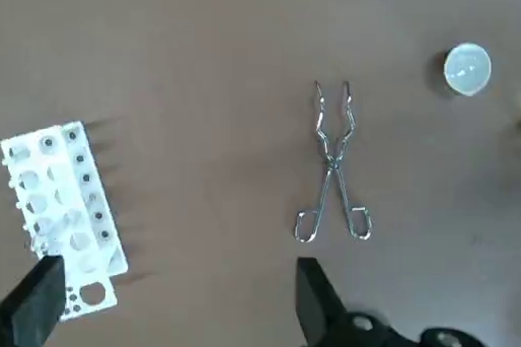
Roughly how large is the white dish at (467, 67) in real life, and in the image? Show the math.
Physical span ≈ 6.8 cm
Opposite edges: (456, 91), (479, 46)
Span in pixels = √((479 - 456)² + (91 - 46)²) = 51 px
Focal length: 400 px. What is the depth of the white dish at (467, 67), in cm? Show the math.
Distance from the camera = focal length × physical span / span in pixels = 400 × 6.8 / 51 = 53.3 cm
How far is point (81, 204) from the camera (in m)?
0.45
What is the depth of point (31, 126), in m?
0.53
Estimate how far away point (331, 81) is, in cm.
54.2
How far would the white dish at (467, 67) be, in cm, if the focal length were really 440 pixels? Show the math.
Distance from the camera = focal length × physical span / span in pixels = 440 × 6.8 / 51 = 58.7 cm
